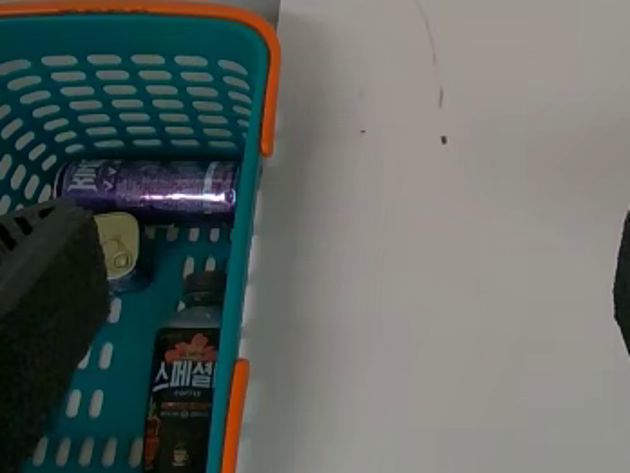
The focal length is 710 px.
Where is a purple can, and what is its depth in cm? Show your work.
Position in the image: (151, 189)
Opposite edges: (145, 218), (146, 162)
Span in the image = √((146 − 145)² + (218 − 162)²) = 56 px
True span ≈ 4.7 cm
Distance = focal length × true span / span in the image = 710 × 4.7 / 56 = 59.6 cm
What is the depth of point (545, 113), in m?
0.512
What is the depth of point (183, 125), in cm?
60.8
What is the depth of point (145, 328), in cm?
57.8
